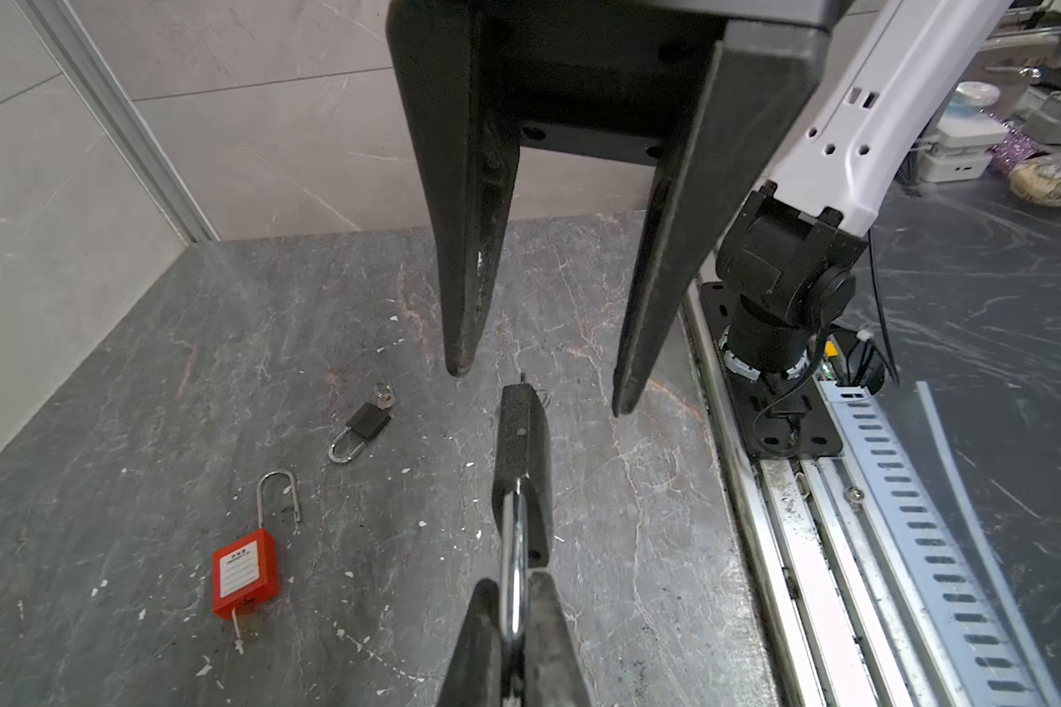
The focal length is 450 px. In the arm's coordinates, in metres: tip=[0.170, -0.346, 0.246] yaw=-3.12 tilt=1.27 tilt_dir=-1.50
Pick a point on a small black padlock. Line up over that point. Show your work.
Small black padlock: at (368, 423)
Where the gripper would land: (510, 614)
Error right in the image ≈ -0.164 m
Error up in the image ≈ 0.230 m
Image right, in the arm's axes = (cos(yaw), sin(yaw)) = (cos(-3.12), sin(-3.12)) = (-1.000, -0.022)
Image up, in the arm's axes = (-sin(yaw), cos(yaw)) = (0.022, -1.000)
Move = error right · image right + error up · image up = -0.164 · (-1.000, -0.022) + 0.230 · (0.022, -1.000) = (0.169, -0.226) m
New position = tip + move = (0.170, -0.346) + (0.169, -0.226) = (0.339, -0.572) m
Distance to move = √(0.169² + (-0.226)²) = 0.282 m
Lined up to begin with (within 0.02 m)? 0.282 ≥ 0.02, so no
